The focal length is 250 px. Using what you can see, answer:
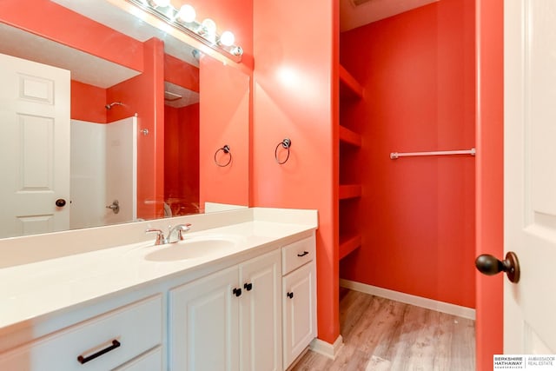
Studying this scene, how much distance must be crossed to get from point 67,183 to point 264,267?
94 cm

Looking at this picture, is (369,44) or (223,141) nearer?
(223,141)

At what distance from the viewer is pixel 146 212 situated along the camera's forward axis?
132 cm

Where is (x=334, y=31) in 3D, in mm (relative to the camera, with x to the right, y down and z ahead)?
(355, -973, 1567)

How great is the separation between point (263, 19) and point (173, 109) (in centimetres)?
100

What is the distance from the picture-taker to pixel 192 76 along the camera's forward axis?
1.60 m

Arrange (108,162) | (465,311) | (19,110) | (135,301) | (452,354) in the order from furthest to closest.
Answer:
(465,311) → (452,354) → (108,162) → (19,110) → (135,301)

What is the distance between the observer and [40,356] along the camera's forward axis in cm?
56

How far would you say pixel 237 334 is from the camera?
1.03 meters

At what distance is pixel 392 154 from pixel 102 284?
7.25ft

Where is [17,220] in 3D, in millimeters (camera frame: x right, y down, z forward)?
(-960, 128, 914)

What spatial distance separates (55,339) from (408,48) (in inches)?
109

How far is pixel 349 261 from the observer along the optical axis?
98.1 inches

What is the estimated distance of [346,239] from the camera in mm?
2158

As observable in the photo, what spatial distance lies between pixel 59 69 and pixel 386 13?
7.99 ft

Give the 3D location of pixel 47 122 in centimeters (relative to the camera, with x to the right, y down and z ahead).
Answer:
(-94, -26, 101)

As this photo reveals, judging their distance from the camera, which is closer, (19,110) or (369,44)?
(19,110)

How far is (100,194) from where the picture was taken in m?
1.15

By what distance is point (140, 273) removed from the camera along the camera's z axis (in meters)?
0.79

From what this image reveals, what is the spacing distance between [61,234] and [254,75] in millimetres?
1544

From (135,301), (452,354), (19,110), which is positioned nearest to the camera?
(135,301)

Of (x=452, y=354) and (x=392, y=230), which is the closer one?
(x=452, y=354)

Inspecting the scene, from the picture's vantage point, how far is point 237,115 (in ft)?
6.11
